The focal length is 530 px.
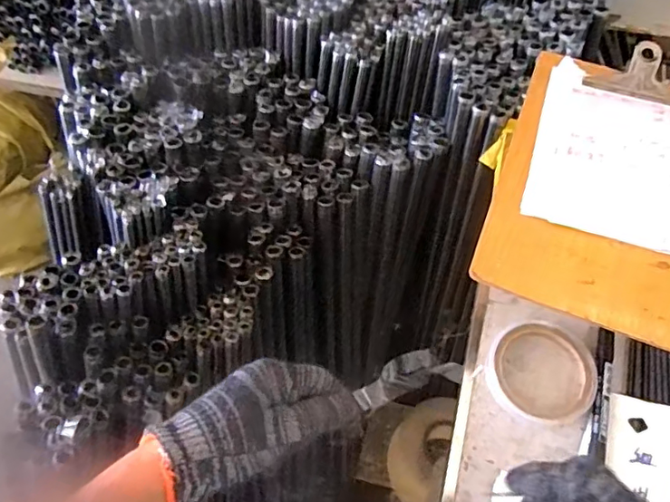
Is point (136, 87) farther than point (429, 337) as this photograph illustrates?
No

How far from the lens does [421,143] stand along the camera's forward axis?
2.315 feet

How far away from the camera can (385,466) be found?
98.1 cm

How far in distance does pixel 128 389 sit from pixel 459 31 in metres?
0.618

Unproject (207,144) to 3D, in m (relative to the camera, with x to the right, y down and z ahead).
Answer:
(-0.181, -0.151, 0.741)

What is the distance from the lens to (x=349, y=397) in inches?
14.49

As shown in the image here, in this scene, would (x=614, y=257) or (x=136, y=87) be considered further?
(x=136, y=87)

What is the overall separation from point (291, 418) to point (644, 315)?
0.289m

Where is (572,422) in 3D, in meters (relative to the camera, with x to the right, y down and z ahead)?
(0.217, 0.157, 0.484)

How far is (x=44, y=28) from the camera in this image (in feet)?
3.644

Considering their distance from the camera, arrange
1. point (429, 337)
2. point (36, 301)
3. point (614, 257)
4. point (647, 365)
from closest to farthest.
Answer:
point (614, 257), point (647, 365), point (36, 301), point (429, 337)

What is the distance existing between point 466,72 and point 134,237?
0.466m

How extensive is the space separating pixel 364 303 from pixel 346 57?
0.370 m

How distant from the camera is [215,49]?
782mm

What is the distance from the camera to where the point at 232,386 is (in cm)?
33.7

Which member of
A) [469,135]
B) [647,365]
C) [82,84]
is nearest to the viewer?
[647,365]

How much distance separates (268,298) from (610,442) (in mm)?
398

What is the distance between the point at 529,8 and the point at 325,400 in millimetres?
618

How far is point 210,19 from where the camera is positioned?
76.5cm

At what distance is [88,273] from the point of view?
613 millimetres

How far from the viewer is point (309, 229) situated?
0.720 m

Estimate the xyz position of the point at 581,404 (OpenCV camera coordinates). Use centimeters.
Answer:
(22.7, 14.2, 48.7)

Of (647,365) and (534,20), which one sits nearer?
(647,365)
